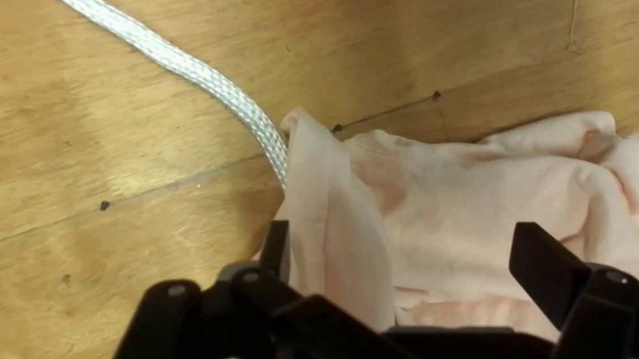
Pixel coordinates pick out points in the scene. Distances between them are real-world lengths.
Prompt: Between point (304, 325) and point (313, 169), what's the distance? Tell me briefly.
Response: They're about 134 mm apart.

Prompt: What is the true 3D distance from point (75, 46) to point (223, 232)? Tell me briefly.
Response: I get 134 mm.

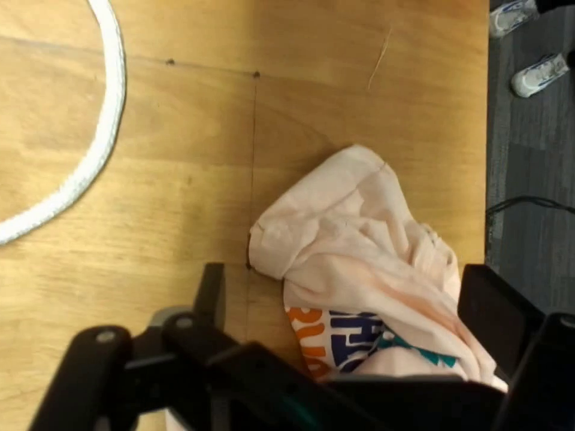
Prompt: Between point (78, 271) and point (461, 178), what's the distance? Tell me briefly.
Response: They're about 337 mm apart.

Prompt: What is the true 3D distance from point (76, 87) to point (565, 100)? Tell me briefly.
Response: I get 1730 mm.

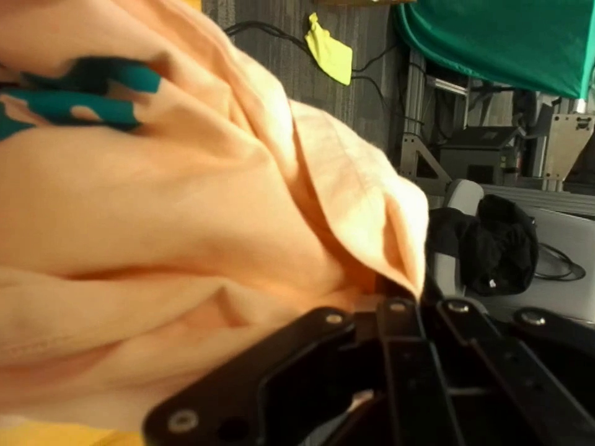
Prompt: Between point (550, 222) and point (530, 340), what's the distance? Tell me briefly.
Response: They're about 2050 mm apart.

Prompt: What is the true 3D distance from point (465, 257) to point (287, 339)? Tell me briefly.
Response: I get 1830 mm.

